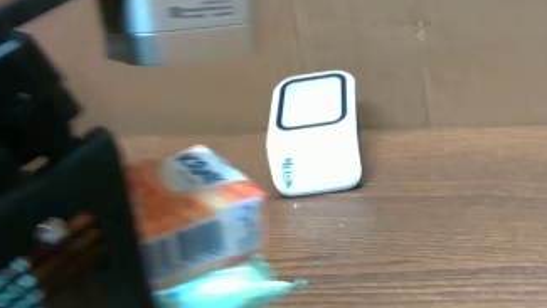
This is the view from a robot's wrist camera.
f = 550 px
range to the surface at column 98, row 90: 86 centimeters
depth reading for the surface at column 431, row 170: 53 centimeters
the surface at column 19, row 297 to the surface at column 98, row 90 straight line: 74 centimeters
